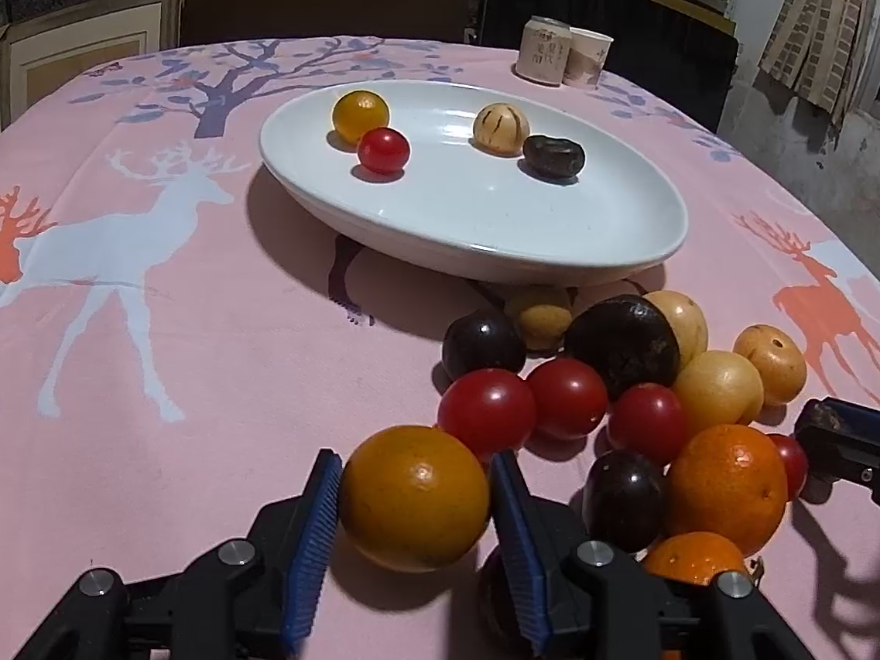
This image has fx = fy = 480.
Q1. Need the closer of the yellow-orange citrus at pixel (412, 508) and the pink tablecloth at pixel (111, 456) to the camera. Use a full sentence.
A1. From the camera's viewpoint, the closer of the yellow-orange citrus at pixel (412, 508) and the pink tablecloth at pixel (111, 456) is the yellow-orange citrus.

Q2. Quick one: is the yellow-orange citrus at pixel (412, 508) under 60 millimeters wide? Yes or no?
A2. Yes.

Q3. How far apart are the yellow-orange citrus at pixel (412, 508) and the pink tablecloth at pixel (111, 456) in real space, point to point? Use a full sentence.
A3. The actual distance between the yellow-orange citrus at pixel (412, 508) and the pink tablecloth at pixel (111, 456) is close to 10 centimeters.

